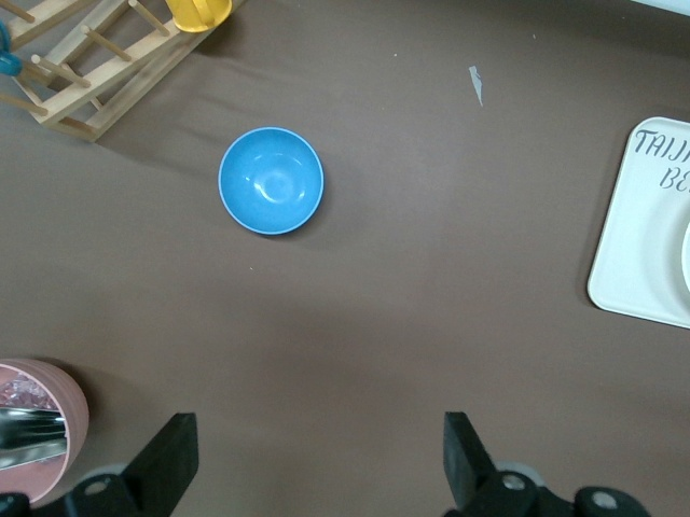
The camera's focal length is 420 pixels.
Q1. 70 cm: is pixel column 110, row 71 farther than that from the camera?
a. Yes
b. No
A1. b.

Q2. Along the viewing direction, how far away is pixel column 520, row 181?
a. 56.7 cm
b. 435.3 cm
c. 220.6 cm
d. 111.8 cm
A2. a.

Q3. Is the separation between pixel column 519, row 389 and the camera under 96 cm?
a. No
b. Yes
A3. b.

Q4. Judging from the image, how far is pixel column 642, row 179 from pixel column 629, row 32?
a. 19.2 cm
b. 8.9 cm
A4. a.

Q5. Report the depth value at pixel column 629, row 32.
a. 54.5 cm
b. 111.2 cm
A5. a.

